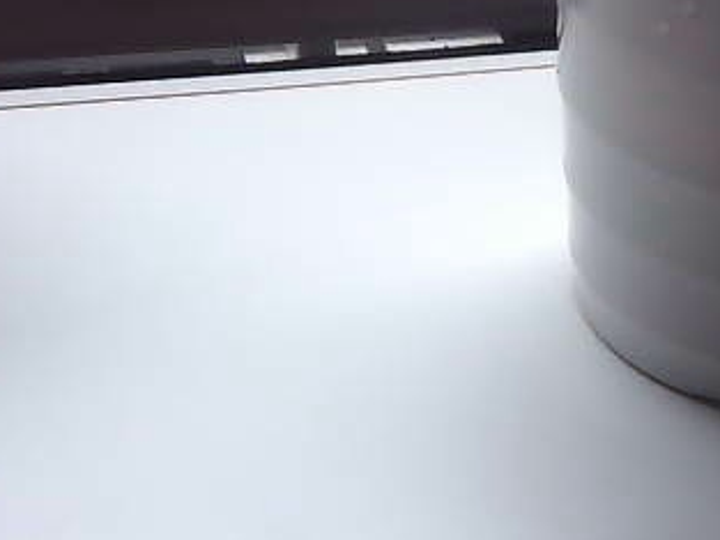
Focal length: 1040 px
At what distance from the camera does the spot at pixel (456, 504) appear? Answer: About 26.9 cm
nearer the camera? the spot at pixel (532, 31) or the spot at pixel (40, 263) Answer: The spot at pixel (40, 263)
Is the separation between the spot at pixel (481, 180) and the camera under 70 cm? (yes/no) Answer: Yes
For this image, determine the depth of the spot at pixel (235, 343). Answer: About 32.6 cm
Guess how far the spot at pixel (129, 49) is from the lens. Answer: About 55.6 cm
